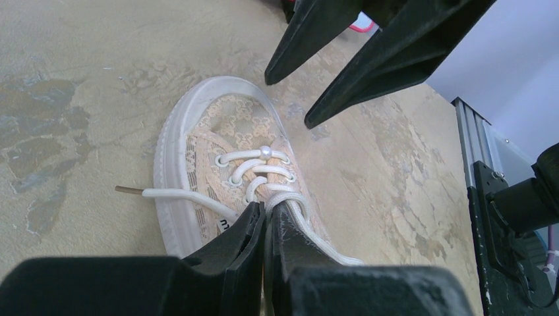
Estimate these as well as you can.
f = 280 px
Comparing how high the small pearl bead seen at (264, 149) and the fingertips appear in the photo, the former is higher.
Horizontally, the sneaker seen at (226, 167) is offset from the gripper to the left.
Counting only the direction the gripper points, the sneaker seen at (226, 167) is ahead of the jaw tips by 3.4 cm.
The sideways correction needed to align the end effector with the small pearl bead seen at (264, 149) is 0.5 cm to the left.
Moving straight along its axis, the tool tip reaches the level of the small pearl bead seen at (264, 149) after 4.9 cm.
